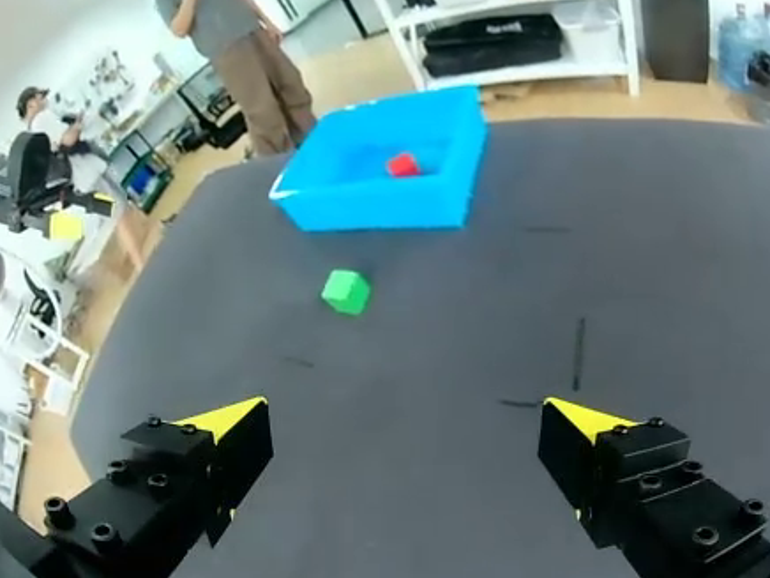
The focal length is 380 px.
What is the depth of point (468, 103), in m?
0.373
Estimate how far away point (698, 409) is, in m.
0.197
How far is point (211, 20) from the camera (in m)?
1.091
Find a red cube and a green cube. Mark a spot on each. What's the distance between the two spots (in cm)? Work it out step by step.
Red cube: pixel (400, 165), depth ≈ 41.4 cm
Green cube: pixel (345, 292), depth ≈ 34.4 cm
Offset in the image plane ≈ 14.9 cm
Depth offset = 41.4 − 34.4 = 7.0 cm
Distance = √(offset in the image plane² + depth offset²) = √(14.9² + 7.0²) = 16.5 cm
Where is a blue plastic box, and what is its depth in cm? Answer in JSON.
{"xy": [369, 204], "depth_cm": 37.5}
